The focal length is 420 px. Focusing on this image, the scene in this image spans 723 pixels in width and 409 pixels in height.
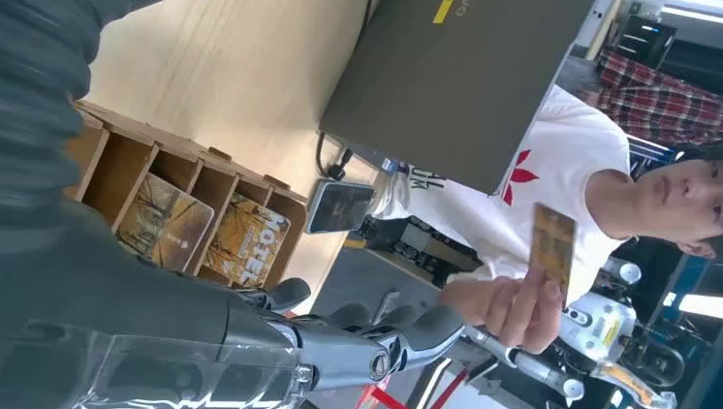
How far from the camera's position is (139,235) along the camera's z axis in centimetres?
26.4

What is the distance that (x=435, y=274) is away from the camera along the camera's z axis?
245.3 centimetres

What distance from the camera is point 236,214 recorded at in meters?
0.296

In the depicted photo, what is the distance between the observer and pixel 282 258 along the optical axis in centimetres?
31.5

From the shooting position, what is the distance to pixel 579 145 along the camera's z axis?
0.767 m

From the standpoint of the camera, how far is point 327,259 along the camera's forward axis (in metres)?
0.653

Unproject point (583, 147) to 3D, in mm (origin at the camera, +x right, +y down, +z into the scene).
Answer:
(408, -104, 763)

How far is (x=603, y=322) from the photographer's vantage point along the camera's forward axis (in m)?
1.806

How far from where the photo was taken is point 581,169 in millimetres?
760

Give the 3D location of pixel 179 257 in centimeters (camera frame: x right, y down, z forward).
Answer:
(-11.4, 3.3, 26.1)
